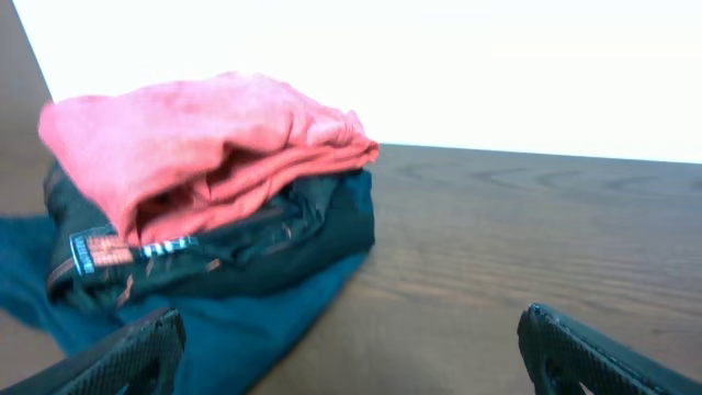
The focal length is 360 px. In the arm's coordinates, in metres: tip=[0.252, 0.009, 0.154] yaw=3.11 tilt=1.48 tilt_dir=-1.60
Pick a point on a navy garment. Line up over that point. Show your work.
Navy garment: at (245, 329)
Going straight down, the gripper lands: below the image
Error right in the image ~ -0.062 m
Error up in the image ~ 0.090 m
Image right, in the arm's axes = (cos(yaw), sin(yaw)) = (cos(3.11), sin(3.11)) = (-1.000, 0.032)
Image up, in the arm's axes = (-sin(yaw), cos(yaw)) = (-0.032, -1.000)
Move = error right * image right + error up * image up = -0.062 * (-1.000, 0.032) + 0.090 * (-0.032, -1.000) = (0.059, -0.092) m
New position = tip + move = (0.252, 0.009) + (0.059, -0.092) = (0.311, -0.083) m
Distance to move = sqrt(0.059**2 + (-0.092)**2) = 0.109 m
Lined up already (within 0.02 m)? 0.109 >= 0.02, so no
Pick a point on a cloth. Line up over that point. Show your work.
Cloth: at (195, 146)
Going straight down, the gripper lands: below the image
Error right in the image ~ -0.095 m
Error up in the image ~ 0.138 m
Image right, in the arm's axes = (cos(yaw), sin(yaw)) = (cos(3.11), sin(3.11)) = (-1.000, 0.032)
Image up, in the arm's axes = (-sin(yaw), cos(yaw)) = (-0.032, -1.000)
Move = error right * image right + error up * image up = -0.095 * (-1.000, 0.032) + 0.138 * (-0.032, -1.000) = (0.091, -0.141) m
New position = tip + move = (0.252, 0.009) + (0.091, -0.141) = (0.343, -0.132) m
Distance to move = sqrt(0.091**2 + (-0.141)**2) = 0.168 m
Lined up already (within 0.02 m)? 0.168 >= 0.02, so no
